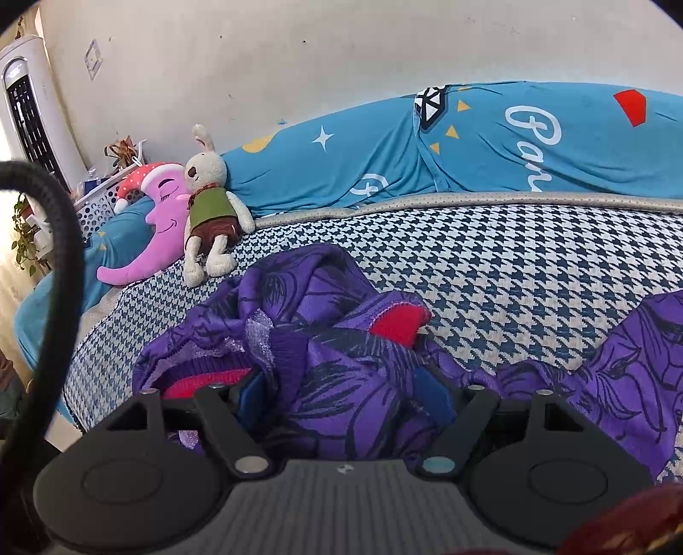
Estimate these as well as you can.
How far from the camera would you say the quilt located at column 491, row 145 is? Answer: approx. 15.3 in
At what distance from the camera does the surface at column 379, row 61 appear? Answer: approx. 18.6 in
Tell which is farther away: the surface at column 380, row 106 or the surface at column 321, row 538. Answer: the surface at column 380, row 106
